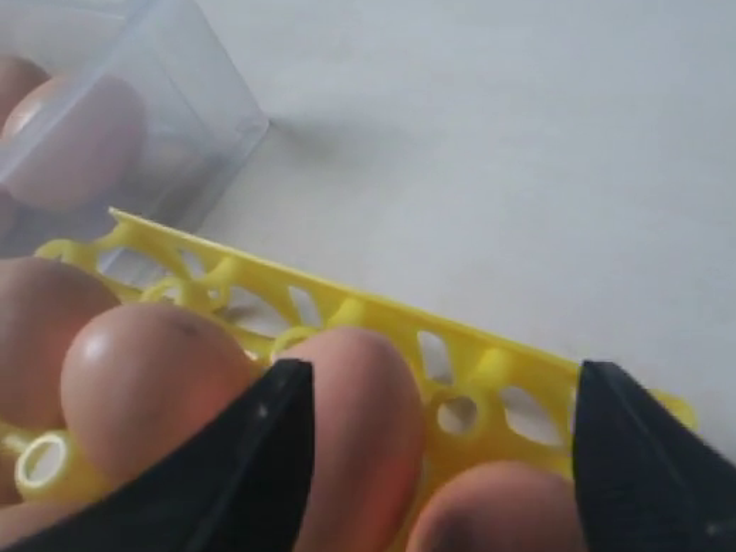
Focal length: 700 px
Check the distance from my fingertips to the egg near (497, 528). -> roughly 0.027 m
